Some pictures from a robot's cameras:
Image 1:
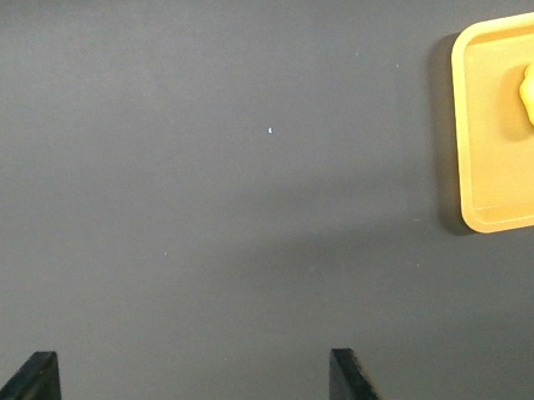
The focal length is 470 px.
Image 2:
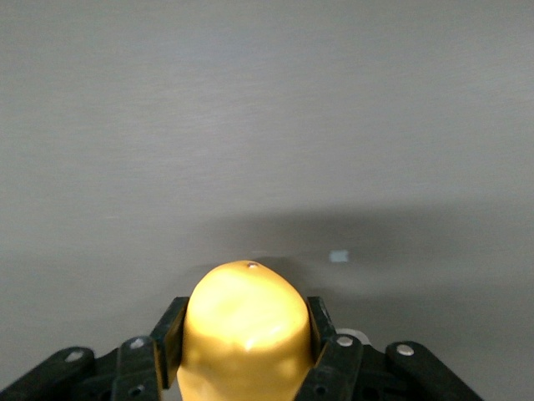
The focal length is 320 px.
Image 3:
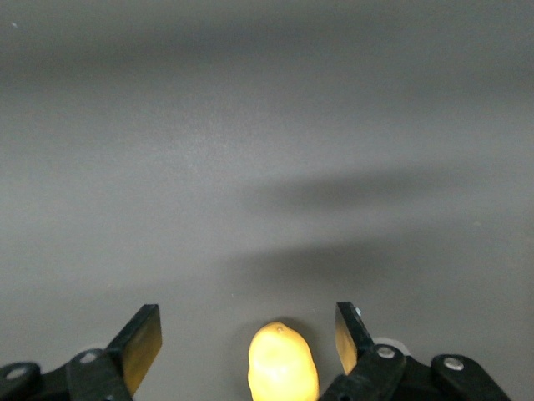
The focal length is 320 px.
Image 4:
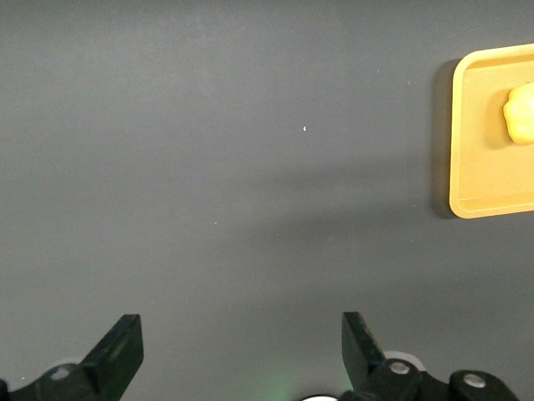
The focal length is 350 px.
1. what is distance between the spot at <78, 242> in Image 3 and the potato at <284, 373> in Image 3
Close to 230 mm.
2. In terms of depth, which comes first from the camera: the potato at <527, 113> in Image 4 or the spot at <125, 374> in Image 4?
The spot at <125, 374> in Image 4 is in front.
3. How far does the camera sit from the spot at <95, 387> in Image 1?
Estimated at 663 mm.
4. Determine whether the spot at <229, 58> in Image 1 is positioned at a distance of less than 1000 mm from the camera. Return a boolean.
true
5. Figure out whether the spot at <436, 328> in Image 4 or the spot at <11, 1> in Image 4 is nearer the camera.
The spot at <11, 1> in Image 4 is closest.
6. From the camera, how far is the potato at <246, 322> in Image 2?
Roughly 133 mm.
